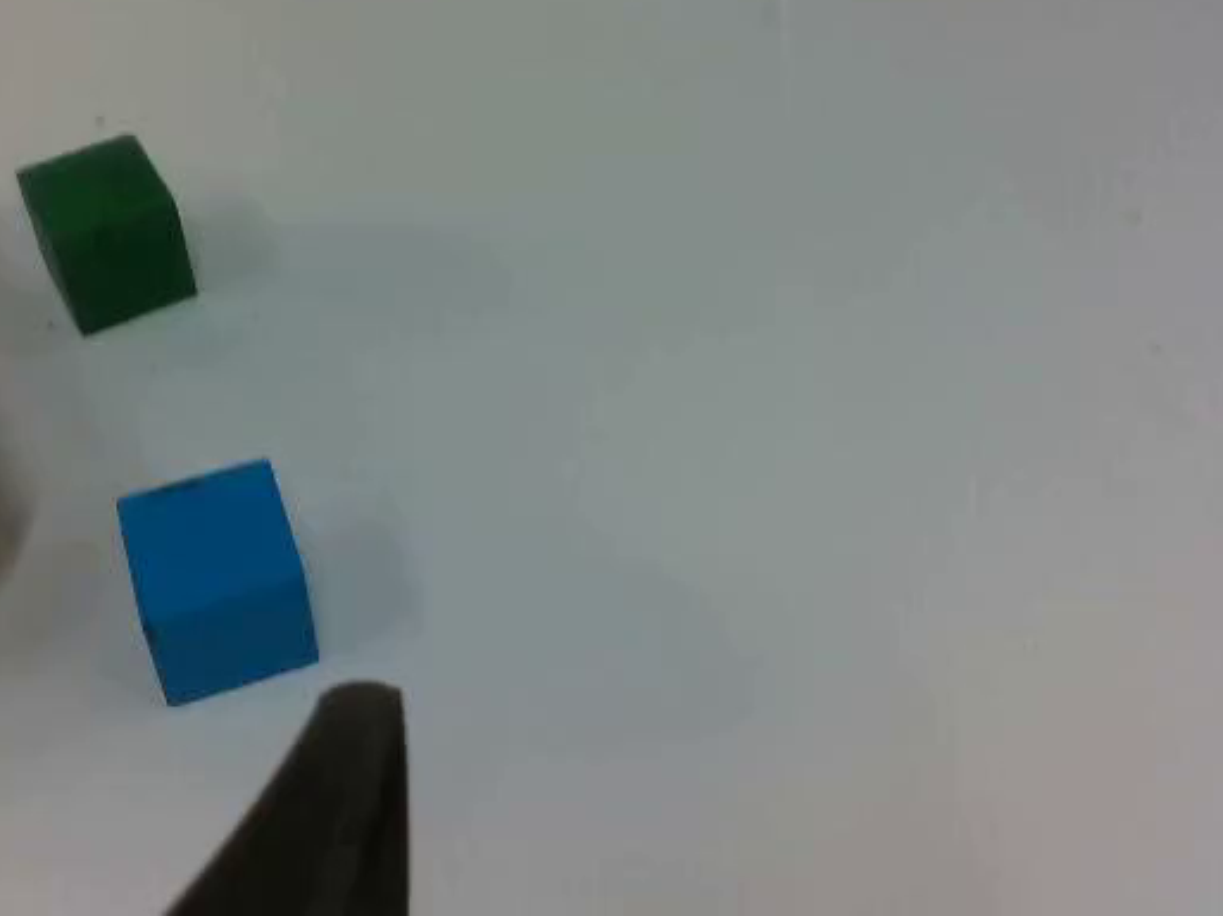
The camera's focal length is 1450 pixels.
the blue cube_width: 5 centimetres.
